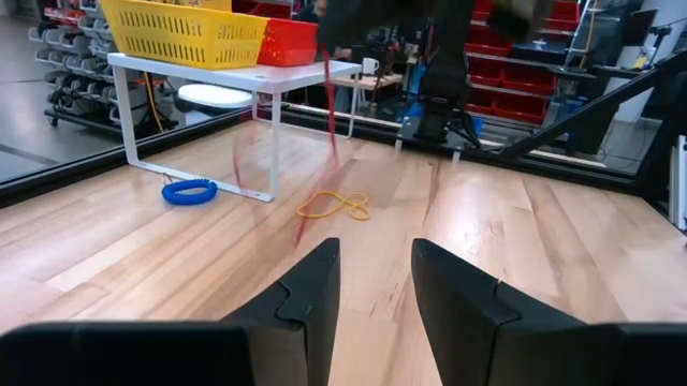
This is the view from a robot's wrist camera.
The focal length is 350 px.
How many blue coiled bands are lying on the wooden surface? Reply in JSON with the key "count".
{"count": 1}
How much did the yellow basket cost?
The photo doesn't show what the yellow basket cost, so I can't tell.
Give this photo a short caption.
Gripper over a wooden work surface
How far is the point located at (247, 79) from the tool's pointing line, up or down, in the wrist camera image in cm?
Up 4.6 cm
